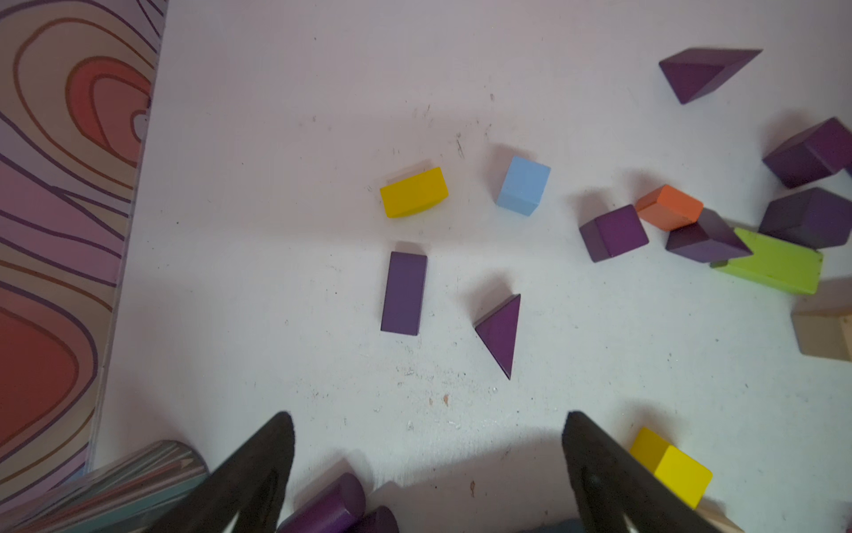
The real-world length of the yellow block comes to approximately 5.3 cm.
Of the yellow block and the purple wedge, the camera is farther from the yellow block.
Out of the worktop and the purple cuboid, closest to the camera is the purple cuboid.
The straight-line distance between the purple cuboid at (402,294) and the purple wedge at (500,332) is 7.9 cm.
